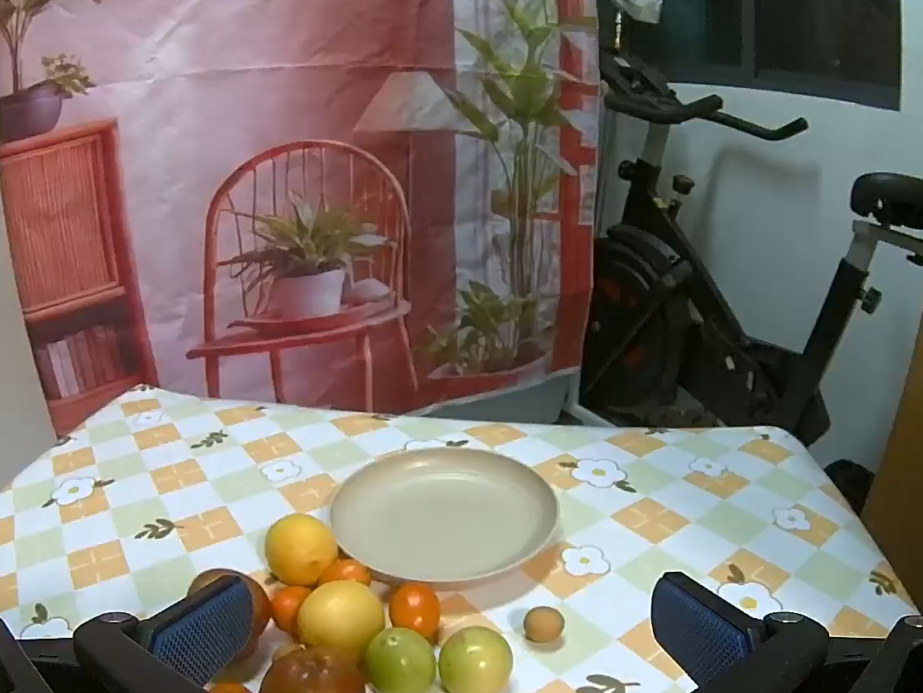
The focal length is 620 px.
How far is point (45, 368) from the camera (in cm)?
87.4
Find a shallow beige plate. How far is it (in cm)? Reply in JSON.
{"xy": [449, 518], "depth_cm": 54.3}
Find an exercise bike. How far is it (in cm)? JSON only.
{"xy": [665, 336], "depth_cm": 143.7}
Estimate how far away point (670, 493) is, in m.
0.580
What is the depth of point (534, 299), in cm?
141.5
